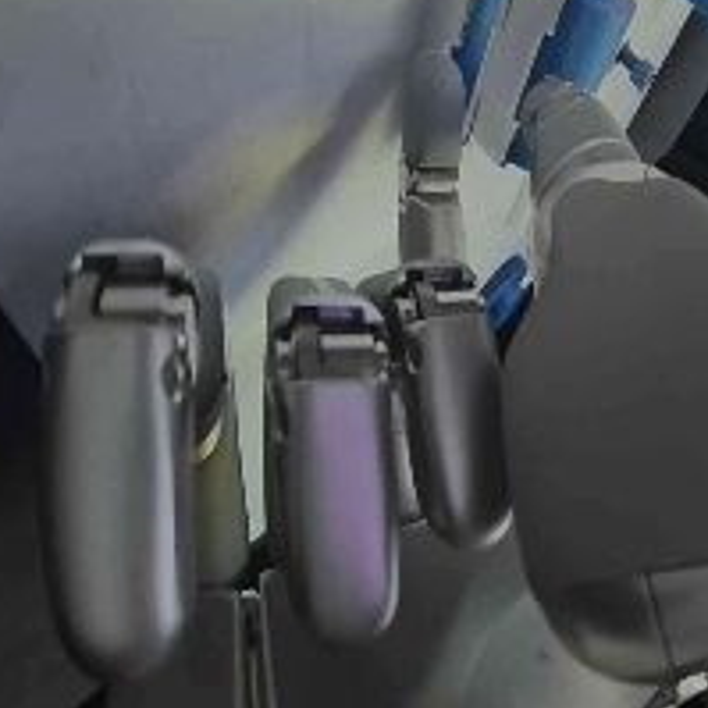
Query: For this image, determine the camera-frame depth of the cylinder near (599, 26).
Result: about 4.2 inches
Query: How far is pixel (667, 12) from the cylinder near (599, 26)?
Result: about 5.9 inches
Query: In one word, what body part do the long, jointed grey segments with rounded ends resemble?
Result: Fingers
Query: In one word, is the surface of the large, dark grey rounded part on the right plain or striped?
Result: Plain
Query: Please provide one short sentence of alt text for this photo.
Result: A grey robotic hand with jointed segments is seen up close, with blue objects in the background.
